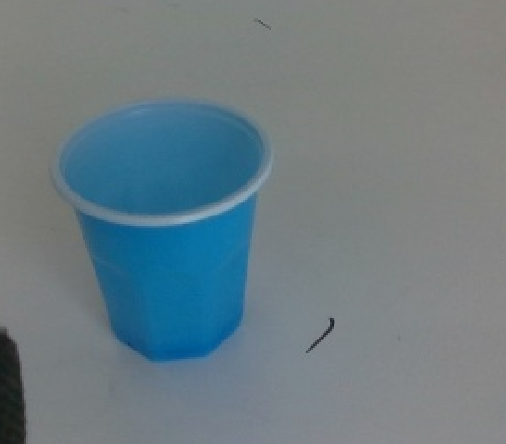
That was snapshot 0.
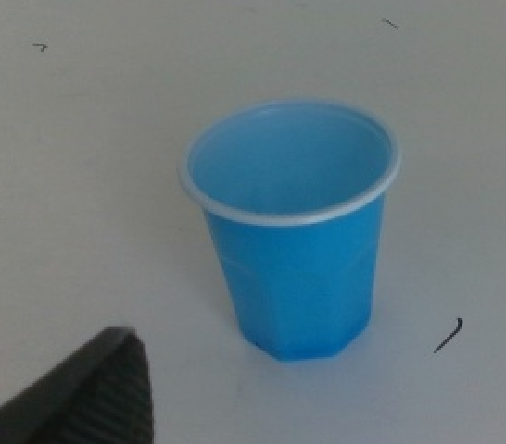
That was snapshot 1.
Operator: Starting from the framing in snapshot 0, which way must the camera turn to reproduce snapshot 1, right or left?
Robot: Left
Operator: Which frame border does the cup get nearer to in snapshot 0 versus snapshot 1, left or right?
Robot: Left
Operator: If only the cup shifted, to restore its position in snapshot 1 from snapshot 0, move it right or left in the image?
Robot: Right
